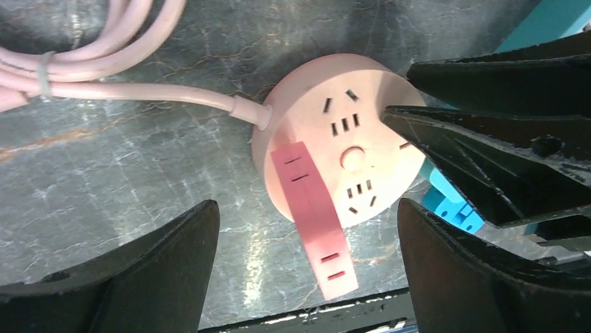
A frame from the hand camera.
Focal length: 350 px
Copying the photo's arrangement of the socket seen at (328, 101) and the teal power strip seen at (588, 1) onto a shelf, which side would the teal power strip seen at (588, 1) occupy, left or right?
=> right
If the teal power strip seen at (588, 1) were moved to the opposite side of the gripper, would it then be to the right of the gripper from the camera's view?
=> no
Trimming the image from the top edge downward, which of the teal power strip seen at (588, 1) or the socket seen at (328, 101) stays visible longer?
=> the socket
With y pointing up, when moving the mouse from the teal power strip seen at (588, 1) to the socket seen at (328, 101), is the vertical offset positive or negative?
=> negative
